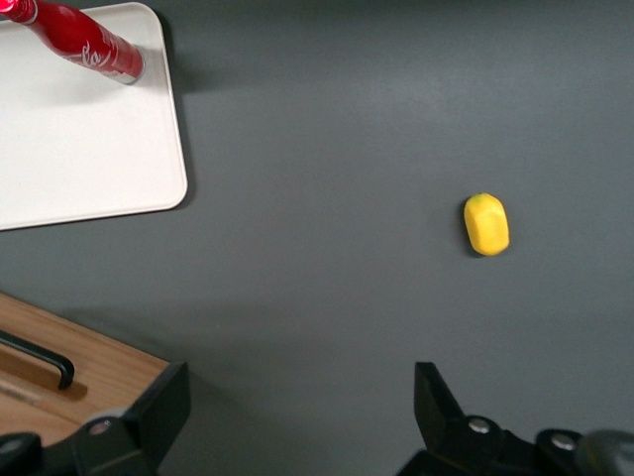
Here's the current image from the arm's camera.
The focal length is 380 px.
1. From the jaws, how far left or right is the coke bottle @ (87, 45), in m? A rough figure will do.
left by 0.23
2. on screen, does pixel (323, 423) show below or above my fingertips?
below
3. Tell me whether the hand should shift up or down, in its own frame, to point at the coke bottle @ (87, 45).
up
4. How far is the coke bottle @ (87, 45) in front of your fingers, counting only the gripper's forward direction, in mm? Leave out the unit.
266
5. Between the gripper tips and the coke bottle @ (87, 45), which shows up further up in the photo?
the coke bottle @ (87, 45)
